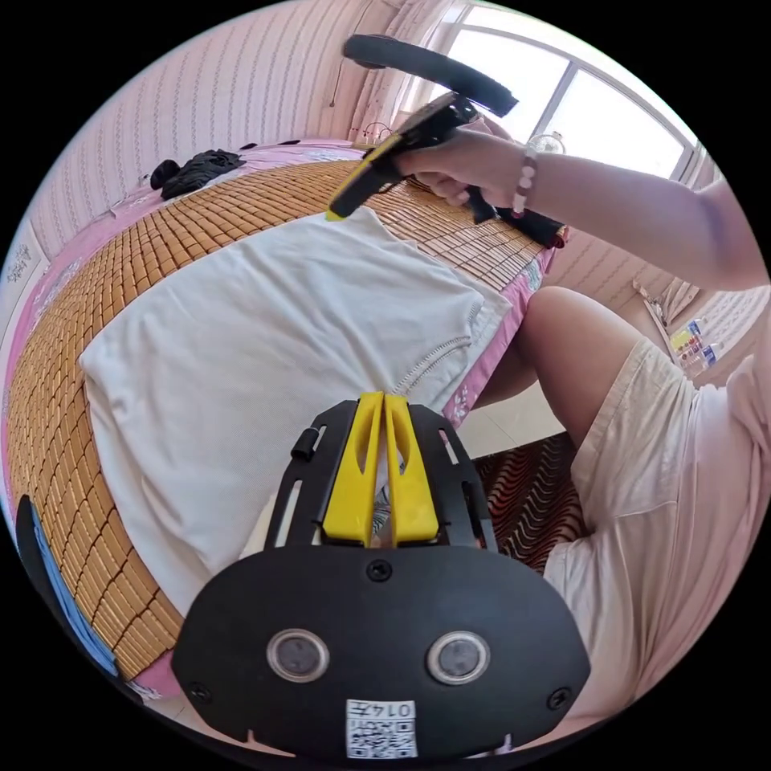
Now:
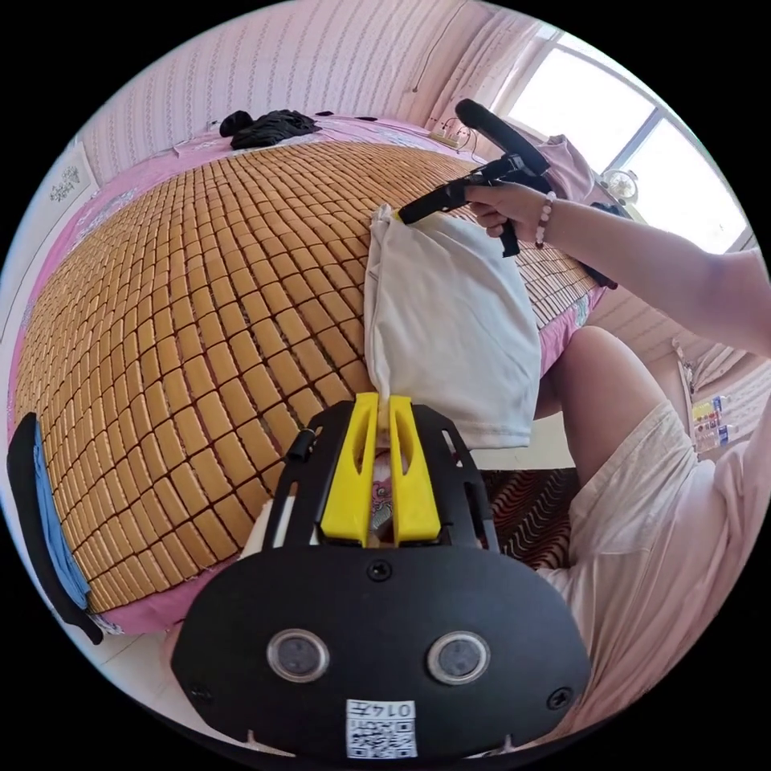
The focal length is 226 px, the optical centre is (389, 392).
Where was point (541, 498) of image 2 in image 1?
[540, 471]
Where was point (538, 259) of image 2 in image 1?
[476, 235]
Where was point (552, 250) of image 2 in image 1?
[491, 225]
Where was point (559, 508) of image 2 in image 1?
[560, 477]
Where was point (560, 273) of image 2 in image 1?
[502, 244]
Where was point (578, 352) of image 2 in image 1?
[540, 316]
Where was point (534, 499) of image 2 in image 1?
[533, 474]
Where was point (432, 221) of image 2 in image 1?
[354, 222]
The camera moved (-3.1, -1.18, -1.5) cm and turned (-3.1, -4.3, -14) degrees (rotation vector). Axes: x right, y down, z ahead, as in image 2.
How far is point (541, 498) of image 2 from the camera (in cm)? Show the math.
Match in image 1: (540, 471)
Lens distortion: too large to triangulate
Depth ~ 32.8 cm
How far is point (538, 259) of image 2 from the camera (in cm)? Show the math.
Match in image 1: (476, 235)
Lens distortion: too large to triangulate
Depth ~ 43.5 cm
